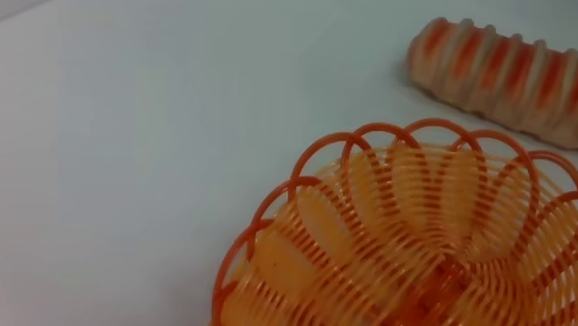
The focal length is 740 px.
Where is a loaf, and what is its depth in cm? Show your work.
Location: (563, 98)
Opposite edges: (522, 131), (548, 47)
Span in the image = √((548 − 522)² + (131 − 47)²) = 88 px
Physical span ≈ 4.9 cm
Depth = focal length × physical span / span in the image = 740 × 4.9 / 88 = 41.2 cm
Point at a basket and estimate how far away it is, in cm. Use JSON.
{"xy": [421, 280], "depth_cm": 30.9}
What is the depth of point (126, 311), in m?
0.291
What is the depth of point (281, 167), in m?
0.368
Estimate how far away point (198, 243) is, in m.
0.323
